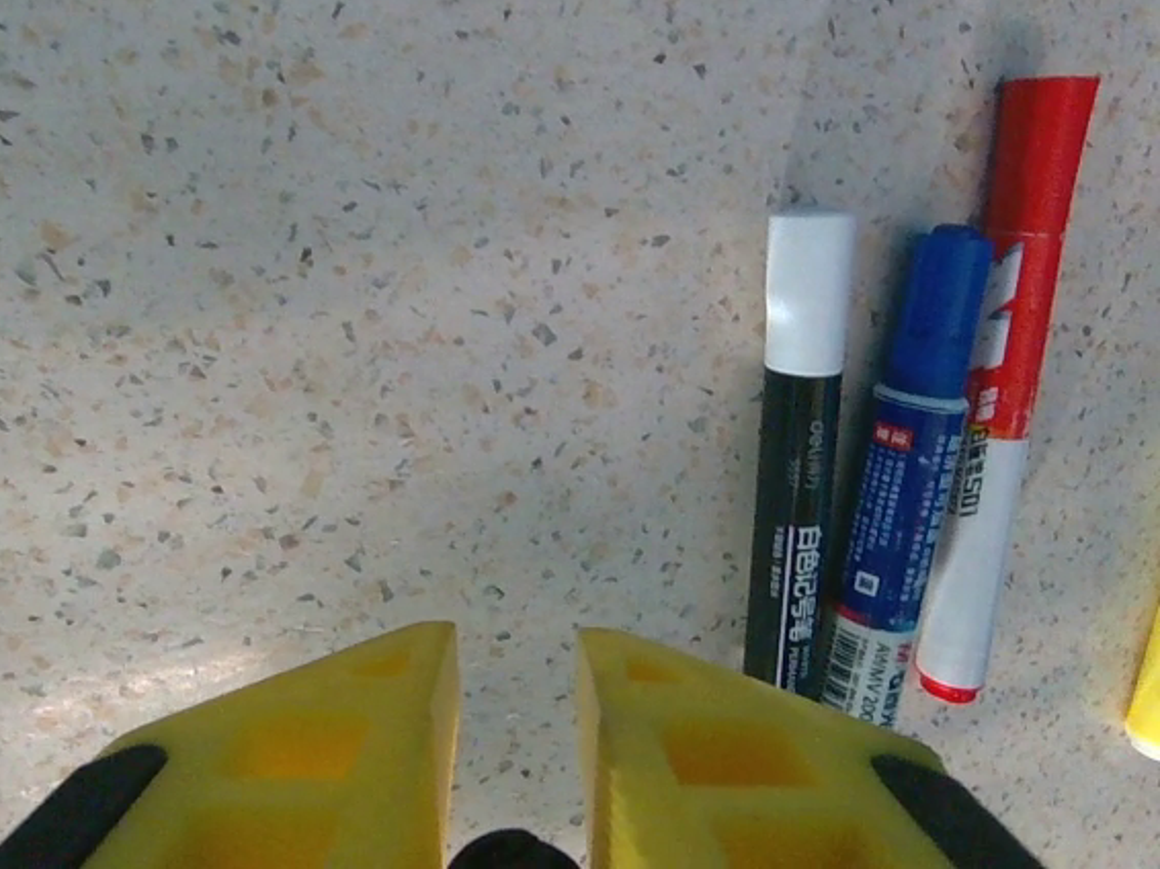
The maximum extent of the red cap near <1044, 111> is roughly 3 cm.
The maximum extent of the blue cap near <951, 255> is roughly 3 cm.
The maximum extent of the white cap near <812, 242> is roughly 3 cm.
